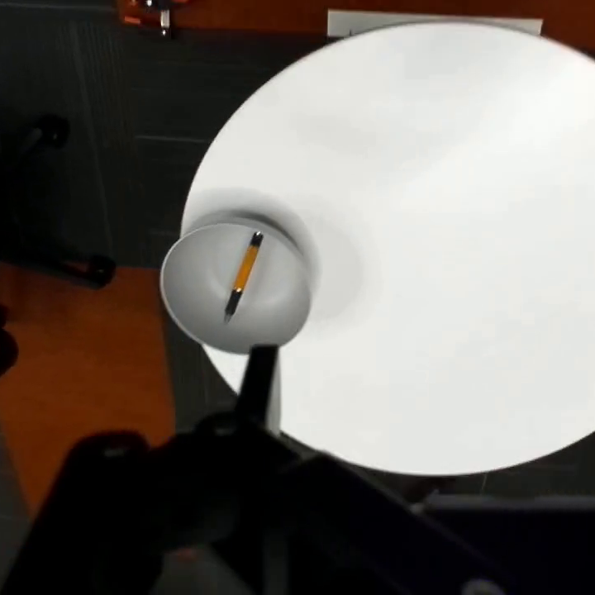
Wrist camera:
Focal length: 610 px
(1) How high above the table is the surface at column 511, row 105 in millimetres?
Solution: Its height is 0 mm.
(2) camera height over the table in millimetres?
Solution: It's 638 mm up.
